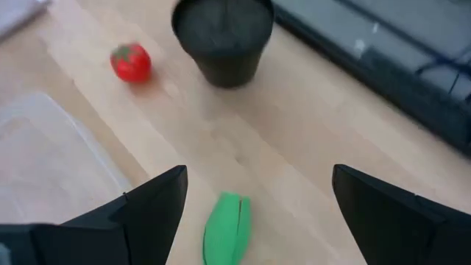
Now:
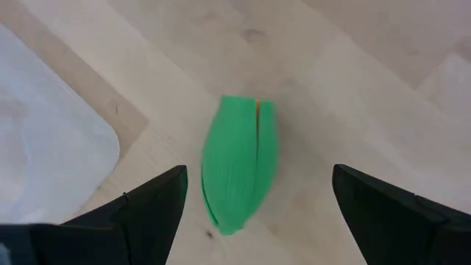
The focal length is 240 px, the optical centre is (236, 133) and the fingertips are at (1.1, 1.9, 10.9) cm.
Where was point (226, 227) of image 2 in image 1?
out of view
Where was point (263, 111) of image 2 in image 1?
[244, 202]
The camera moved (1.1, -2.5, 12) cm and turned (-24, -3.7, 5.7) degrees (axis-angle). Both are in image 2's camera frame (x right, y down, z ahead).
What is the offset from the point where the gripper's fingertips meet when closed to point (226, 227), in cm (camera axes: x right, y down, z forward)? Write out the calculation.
In image 1: out of view, so can't triangulate
Depth by eye ~ 14.2 cm
Right of the camera = (x - centre x) * depth / focal length = (226 - 236) * 14.2 / 240 = -0.6 cm
Down from the camera = (y - centre y) * depth / focal length = (227 - 133) * 14.2 / 240 = 5.6 cm
From the fingertips = (right, down, depth) - fingertips = (-0.6, 5.6, 14.2) - (1.1, 1.9, 10.9) = (-1.7, 3.7, 3.3) cm
Would closing now pinch that exact spot? no
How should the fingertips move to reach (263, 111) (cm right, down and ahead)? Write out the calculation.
In image 1: (244, 202)
Lens distortion: small
Without the rotation = (244, 202) rotated by (24, 3.7, -5.7) degrees = (261, 98)
Disparity in y = 98 - 111 = -13 px
Pixels from centre = 98 - 133 = -35 px
Depth = (focal length * move down - pixels from centre * move ahead) / disparity = (240 * (-2.5) - (-35) * 12) / (-13) = (-600 - (-420)) / (-13) = -180 / (-13) = 13.8 cm
Right of the camera = (x - centre x) * depth / focal length = (263 - 236) * 13.8 / 240 = 1.6 cm
Down from the camera = (y - centre y) * depth / focal length = (111 - 133) * 13.8 / 240 = -1.3 cm
From the fingertips = (right, down, depth) - fingertips = (1.6, -1.3, 13.8) - (1.1, 1.9, 10.9) = (0.5, -3.2, 2.9) cm
Would closing now pinch that exact spot? no
